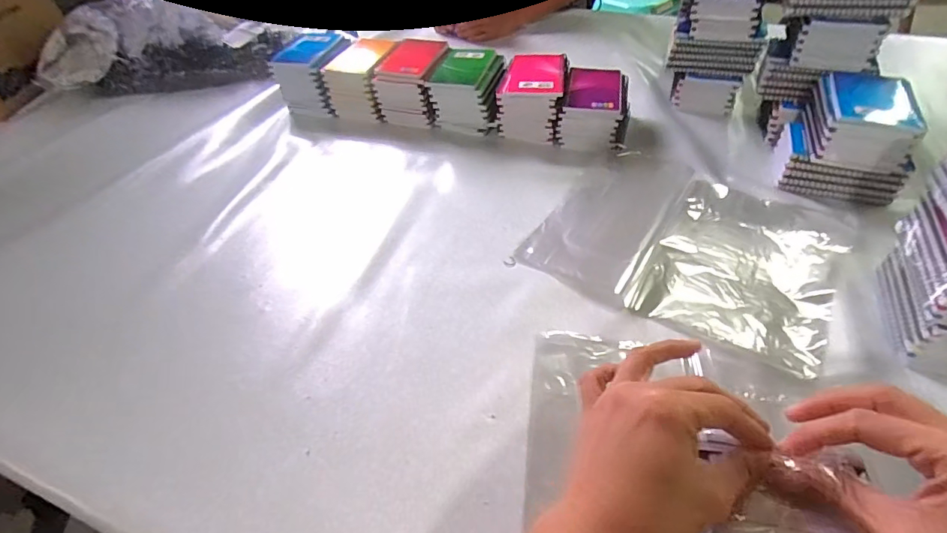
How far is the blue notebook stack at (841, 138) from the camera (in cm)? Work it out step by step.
Edge pixels: (778, 136), (923, 136)
Physical span ≈ 19.0 cm
Span in the image = 923 - 778 = 145 px
Focal length ≈ 450 px
Depth = focal length × physical span / span in the image = 450 × 19.0 / 145 = 59.0 cm
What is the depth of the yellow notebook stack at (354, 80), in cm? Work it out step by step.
Edge pixels: (361, 39), (361, 122)
Physical span ≈ 14.8 cm
Span in the image = 122 - 39 = 83 px
Depth = focal length × physical span / span in the image = 450 × 14.8 / 83 = 80.2 cm
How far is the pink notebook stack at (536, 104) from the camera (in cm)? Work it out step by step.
Edge pixels: (532, 53), (532, 143)
Physical span ≈ 14.2 cm
Span in the image = 143 - 53 = 90 px
Depth = focal length × physical span / span in the image = 450 × 14.2 / 90 = 71.0 cm
